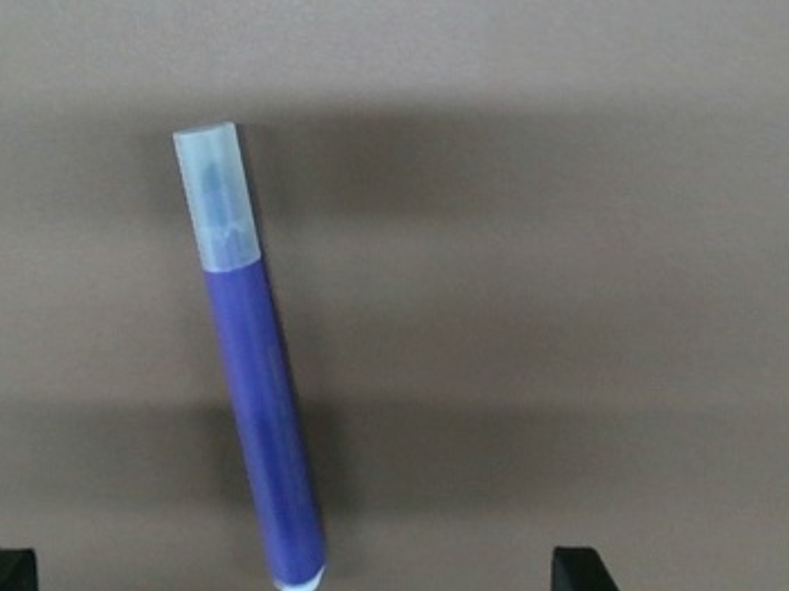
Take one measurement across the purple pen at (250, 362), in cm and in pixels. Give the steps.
Real span ≈ 1.6 cm
Opposite edges: (222, 369), (286, 355)
Span in pixels = √((286 − 222)² + (369 − 355)²) = 66 px
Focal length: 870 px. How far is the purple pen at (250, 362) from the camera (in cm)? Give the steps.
Depth = focal length × real span / span in pixels = 870 × 1.6 / 66 = 21.1 cm
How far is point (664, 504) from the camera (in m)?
0.238
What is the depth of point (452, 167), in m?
0.216
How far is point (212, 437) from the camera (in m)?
0.237
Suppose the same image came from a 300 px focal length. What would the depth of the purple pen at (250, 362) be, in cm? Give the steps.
Depth = focal length × real span / span in pixels = 300 × 1.6 / 66 = 7.3 cm
